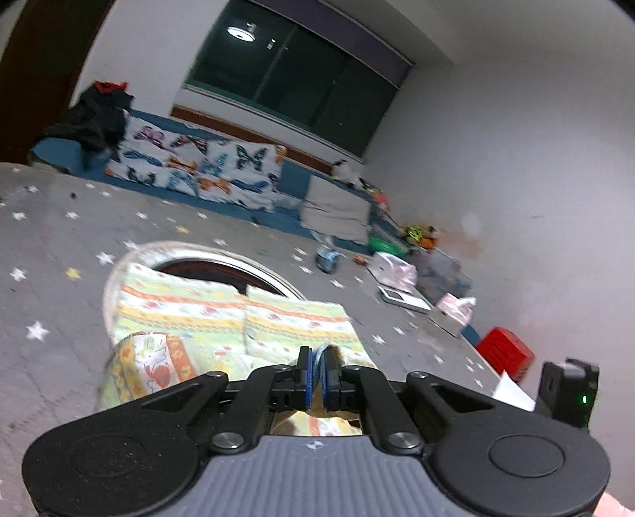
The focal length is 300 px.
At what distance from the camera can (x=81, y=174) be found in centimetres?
115.8

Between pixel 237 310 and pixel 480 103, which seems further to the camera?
pixel 480 103

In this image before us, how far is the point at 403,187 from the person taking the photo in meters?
2.705

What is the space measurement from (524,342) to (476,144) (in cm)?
157.8

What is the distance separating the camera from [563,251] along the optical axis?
1.418 meters

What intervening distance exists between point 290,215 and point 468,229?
135.6cm

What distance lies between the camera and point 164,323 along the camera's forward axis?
296 mm

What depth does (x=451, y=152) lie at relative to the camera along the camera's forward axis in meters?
2.308

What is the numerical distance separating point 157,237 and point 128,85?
1865mm

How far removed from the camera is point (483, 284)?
1877mm

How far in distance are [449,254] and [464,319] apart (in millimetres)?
1657

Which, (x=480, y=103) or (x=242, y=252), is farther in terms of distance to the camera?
(x=480, y=103)

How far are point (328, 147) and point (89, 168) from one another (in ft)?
7.297

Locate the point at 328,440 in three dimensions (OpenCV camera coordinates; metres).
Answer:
(0.002, 0.041, 0.059)

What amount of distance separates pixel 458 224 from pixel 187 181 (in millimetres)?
1943

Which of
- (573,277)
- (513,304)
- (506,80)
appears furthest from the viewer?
(506,80)

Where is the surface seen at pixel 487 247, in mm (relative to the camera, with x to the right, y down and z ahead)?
(1210, -99, 1905)

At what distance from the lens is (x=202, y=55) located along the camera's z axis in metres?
2.111

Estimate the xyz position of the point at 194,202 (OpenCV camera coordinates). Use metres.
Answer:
(-0.697, -0.329, 1.597)

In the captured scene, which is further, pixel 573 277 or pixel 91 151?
pixel 573 277

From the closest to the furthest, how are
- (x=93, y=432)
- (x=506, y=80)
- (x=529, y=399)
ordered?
(x=93, y=432), (x=529, y=399), (x=506, y=80)

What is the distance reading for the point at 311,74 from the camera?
2.627 metres

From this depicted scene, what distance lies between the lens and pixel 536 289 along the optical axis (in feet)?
5.039
